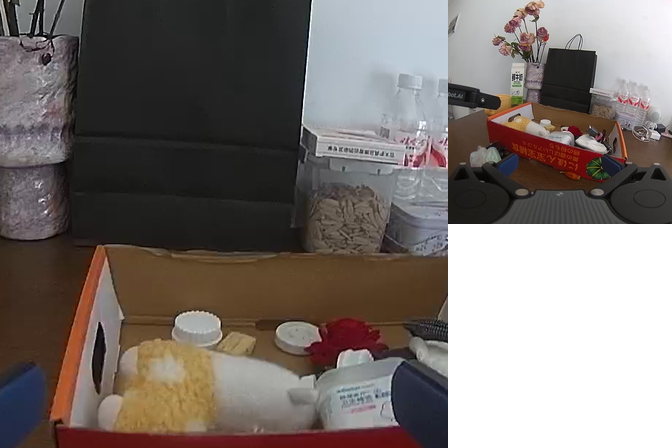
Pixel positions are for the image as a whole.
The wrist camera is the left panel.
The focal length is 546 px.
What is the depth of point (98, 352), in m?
0.342
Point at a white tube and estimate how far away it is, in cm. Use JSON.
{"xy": [358, 397], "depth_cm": 30.0}
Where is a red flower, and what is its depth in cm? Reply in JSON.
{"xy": [342, 338], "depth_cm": 39.3}
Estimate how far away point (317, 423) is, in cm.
30.2
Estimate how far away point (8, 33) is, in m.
0.550
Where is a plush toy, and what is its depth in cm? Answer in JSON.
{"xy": [198, 385], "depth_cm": 29.7}
